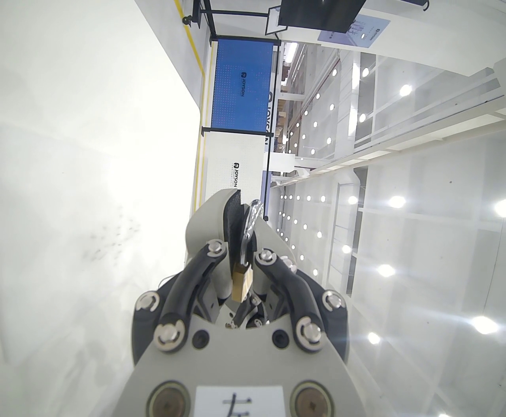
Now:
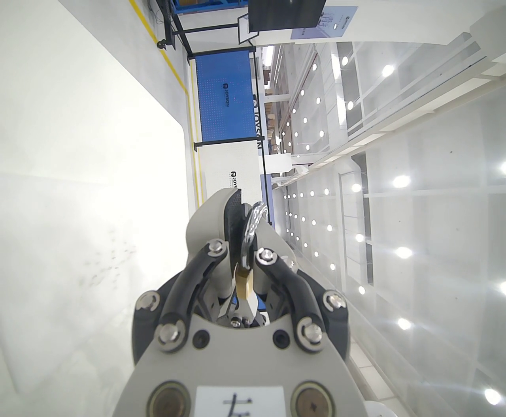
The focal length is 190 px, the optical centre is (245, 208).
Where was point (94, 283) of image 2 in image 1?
[97, 258]
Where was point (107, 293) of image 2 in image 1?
[107, 269]
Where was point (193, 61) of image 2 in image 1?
[216, 43]
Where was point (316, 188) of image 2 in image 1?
[313, 193]
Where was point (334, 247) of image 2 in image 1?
[320, 253]
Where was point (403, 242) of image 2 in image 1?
[387, 260]
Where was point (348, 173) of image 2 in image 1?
[348, 184]
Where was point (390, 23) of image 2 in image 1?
[418, 43]
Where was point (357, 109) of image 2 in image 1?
[368, 123]
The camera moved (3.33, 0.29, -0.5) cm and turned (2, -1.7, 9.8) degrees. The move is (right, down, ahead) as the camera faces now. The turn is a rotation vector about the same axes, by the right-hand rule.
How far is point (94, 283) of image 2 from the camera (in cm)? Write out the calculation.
Same point in image 1: (97, 258)
Lens distortion: too large to triangulate
Depth ~ 24.5 cm
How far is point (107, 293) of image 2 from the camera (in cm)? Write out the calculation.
Same point in image 1: (107, 269)
Lens distortion: too large to triangulate
Depth ~ 26.6 cm
